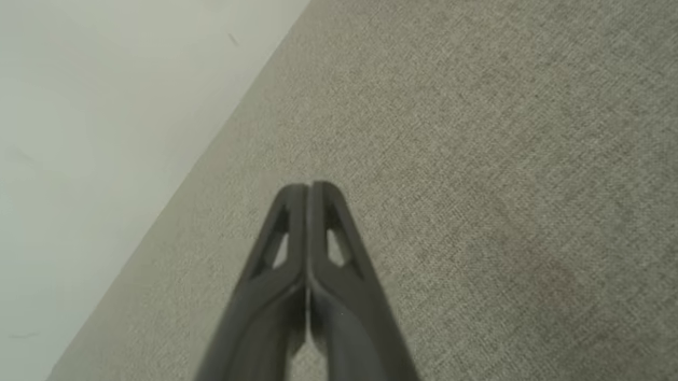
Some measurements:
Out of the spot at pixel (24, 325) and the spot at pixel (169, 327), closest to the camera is the spot at pixel (169, 327).
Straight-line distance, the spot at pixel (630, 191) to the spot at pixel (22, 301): 30.8 inches.
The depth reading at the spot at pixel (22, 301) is 28.4 inches.
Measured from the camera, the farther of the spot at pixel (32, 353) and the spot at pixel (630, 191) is the spot at pixel (32, 353).
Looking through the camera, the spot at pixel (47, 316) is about 29.3 inches away.
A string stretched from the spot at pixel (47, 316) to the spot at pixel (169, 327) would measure 20.1 inches.
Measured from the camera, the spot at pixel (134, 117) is 23.0 inches away.
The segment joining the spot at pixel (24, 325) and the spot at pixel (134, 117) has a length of 14.9 inches.
